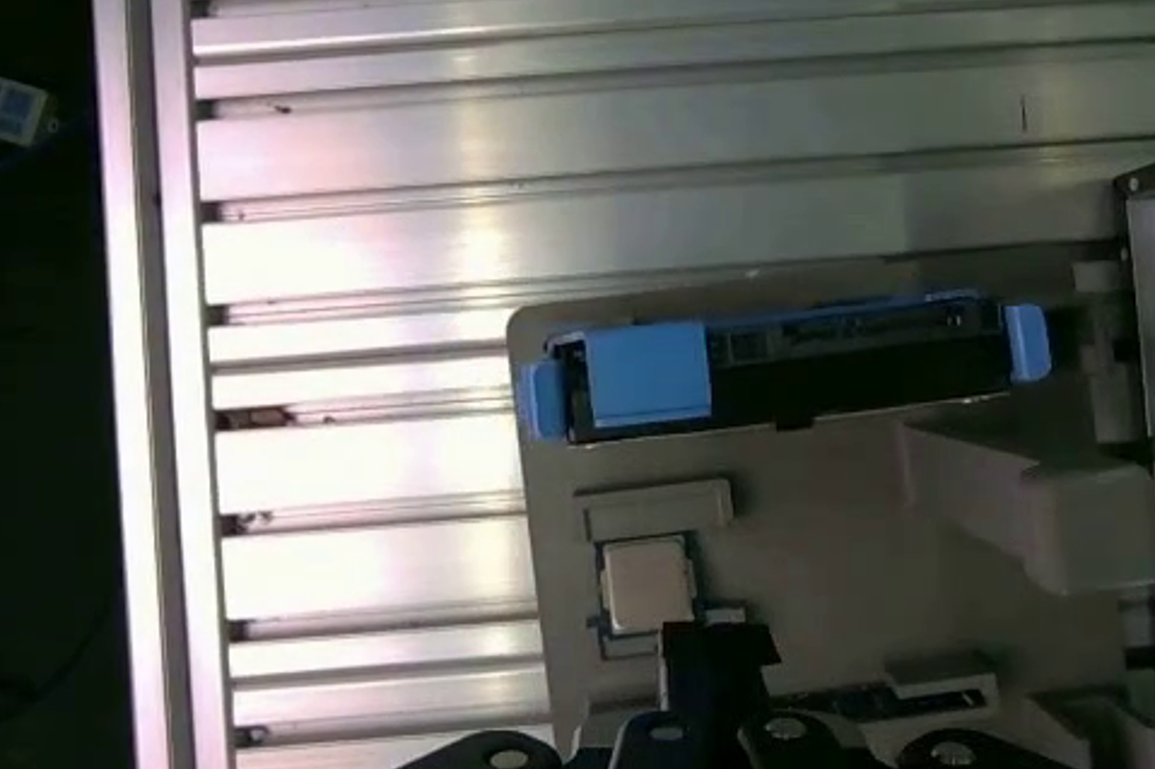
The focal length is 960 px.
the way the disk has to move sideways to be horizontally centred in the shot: left.
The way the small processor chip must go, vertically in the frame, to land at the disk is up.
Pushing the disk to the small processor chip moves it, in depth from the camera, farther
